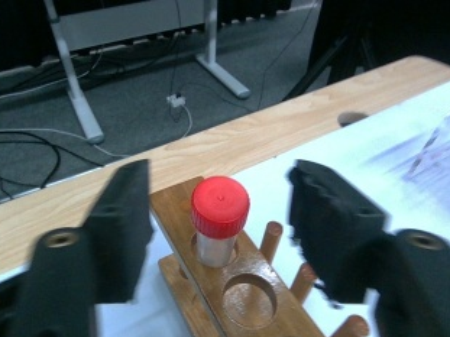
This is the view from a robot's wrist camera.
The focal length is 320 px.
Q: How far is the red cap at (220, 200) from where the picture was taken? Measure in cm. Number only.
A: 11.0
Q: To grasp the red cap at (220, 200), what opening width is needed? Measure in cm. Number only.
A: 2.0
